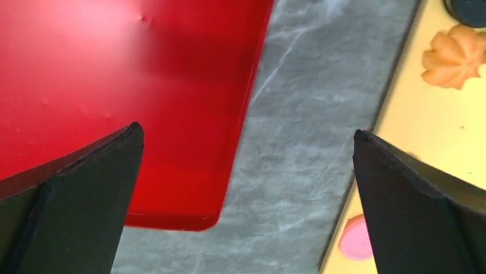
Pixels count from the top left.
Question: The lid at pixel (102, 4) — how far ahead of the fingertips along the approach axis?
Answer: 76 millimeters

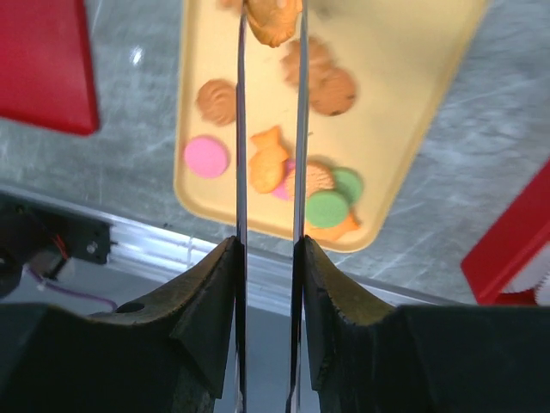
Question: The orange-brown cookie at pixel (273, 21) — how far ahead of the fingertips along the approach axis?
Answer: 124 millimeters

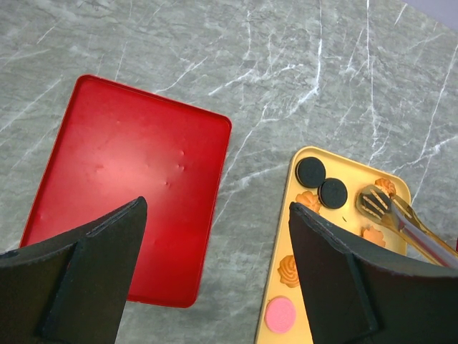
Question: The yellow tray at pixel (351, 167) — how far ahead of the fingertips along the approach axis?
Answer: 207 millimeters

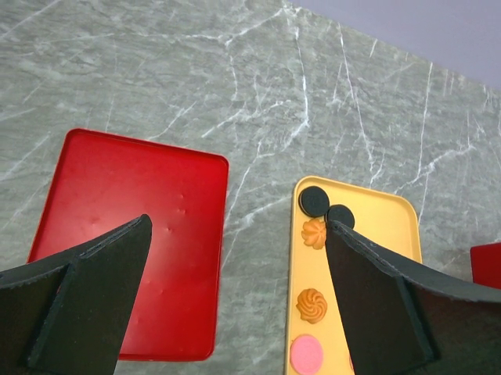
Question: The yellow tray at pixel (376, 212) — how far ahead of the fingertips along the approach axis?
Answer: 199 millimeters

